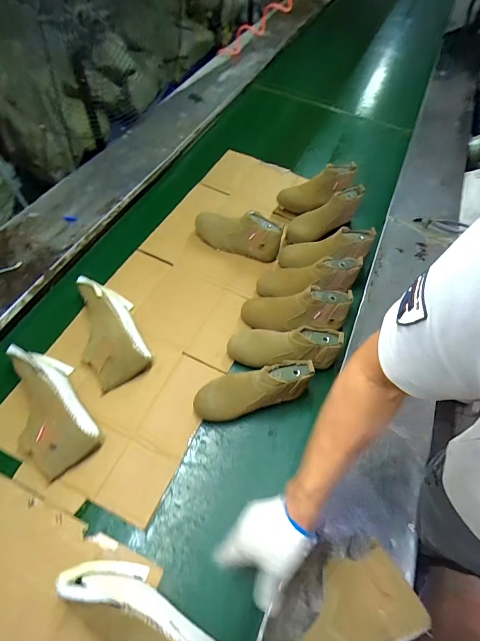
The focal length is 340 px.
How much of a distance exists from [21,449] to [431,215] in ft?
4.29

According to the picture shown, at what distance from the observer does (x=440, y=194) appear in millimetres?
1206

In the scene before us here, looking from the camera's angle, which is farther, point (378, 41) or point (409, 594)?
point (378, 41)

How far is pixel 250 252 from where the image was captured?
3.318ft

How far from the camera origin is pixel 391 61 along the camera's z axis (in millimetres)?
2010

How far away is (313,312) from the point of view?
84.9 cm

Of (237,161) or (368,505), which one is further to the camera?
(237,161)

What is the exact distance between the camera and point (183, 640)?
1.698 feet

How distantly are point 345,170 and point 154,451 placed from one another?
97.9cm

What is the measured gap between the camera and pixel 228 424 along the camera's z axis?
0.78 metres

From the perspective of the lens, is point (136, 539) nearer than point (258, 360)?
Yes

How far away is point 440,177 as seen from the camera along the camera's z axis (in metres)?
1.23

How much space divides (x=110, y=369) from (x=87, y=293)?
0.20m

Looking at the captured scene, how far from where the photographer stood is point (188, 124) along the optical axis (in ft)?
4.64

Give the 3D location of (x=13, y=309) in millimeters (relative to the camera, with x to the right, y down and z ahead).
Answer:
(-544, -26, 821)

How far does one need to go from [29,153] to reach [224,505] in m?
2.04

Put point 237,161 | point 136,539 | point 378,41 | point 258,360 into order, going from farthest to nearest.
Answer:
point 378,41, point 237,161, point 258,360, point 136,539

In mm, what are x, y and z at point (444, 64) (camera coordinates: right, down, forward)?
(1033, -1289, 1726)

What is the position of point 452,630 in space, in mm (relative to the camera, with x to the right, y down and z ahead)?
(709, 1035, 1143)

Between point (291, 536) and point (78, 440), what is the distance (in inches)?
16.99

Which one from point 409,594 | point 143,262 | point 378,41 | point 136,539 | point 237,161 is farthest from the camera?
point 378,41

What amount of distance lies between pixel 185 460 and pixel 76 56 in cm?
129.1

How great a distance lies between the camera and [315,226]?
3.611 ft
